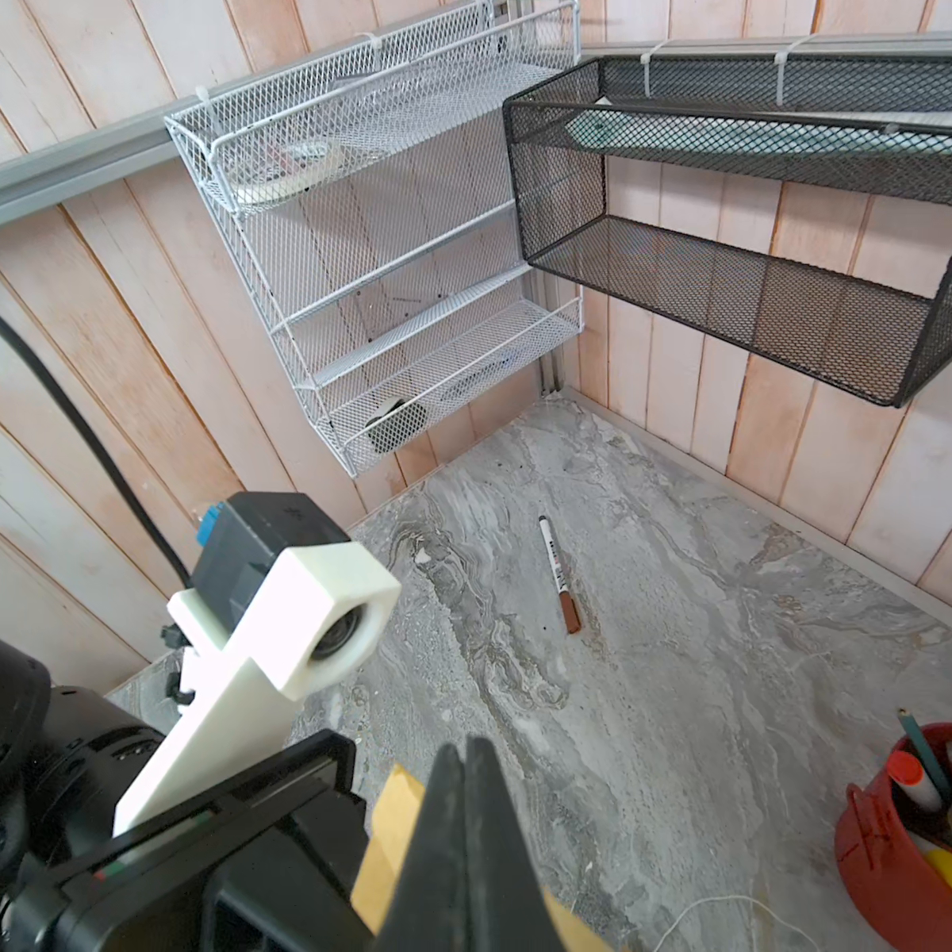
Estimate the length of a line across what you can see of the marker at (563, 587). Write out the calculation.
Physical size ≈ 13.7 cm
Endpoints: (545, 517), (575, 633)
Size in the image = √((575 - 545)² + (633 - 517)²) = 120 px
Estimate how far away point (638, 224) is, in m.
0.528
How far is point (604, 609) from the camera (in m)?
0.537
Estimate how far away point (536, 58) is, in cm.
49.3
